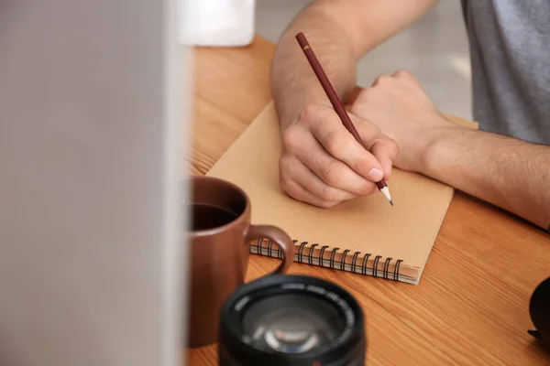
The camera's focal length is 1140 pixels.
The wooden pencil at (336, 102) is how far from the camera?
(1) 90cm
(2) 25cm
(3) 47cm
(1)

How far is the brown ceramic mug at (221, 250) to the spiral wire binding at (333, 258)?
(1) 40cm
(2) 24cm
(3) 14cm
(3)

Can you tell how far the spiral notebook is from the camera?
(1) 85cm
(2) 171cm
(3) 42cm
(1)

What is the real-world size of the lens glass element at its longest?
(1) 12cm
(2) 6cm
(2)

